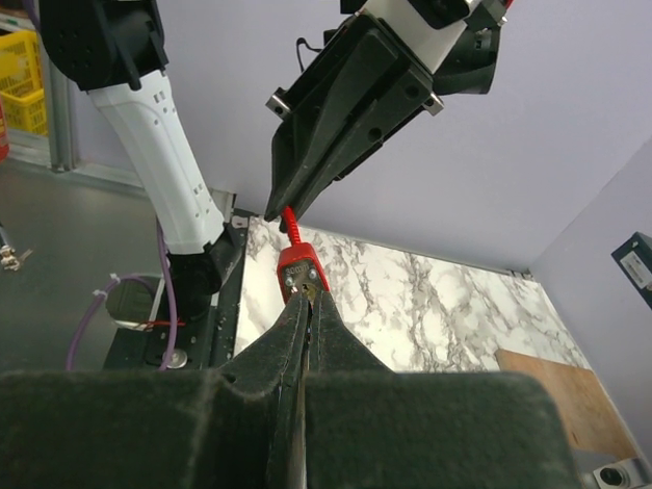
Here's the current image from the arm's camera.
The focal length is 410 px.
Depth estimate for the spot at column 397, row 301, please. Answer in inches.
30 inches
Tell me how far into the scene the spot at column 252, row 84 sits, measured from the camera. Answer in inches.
27 inches
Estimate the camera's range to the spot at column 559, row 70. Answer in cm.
69 centimeters
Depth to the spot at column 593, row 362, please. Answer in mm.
816 millimeters
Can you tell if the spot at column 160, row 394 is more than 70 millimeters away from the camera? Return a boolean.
false
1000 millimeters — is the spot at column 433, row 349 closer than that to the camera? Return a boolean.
true
